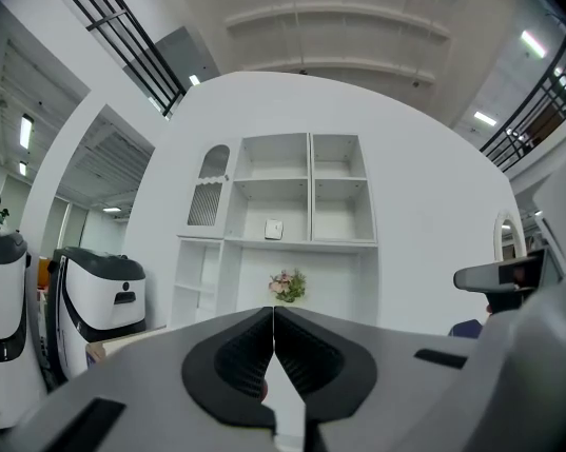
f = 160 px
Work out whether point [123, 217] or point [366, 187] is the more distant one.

Point [123, 217]

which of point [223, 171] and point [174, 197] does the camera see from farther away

Point [174, 197]

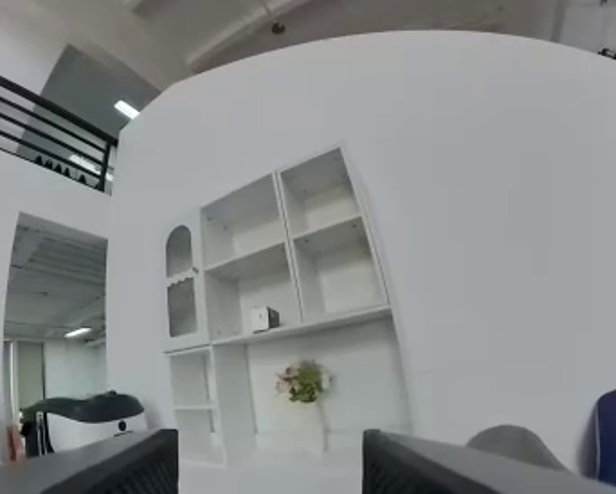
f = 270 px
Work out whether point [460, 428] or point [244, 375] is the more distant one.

Point [244, 375]

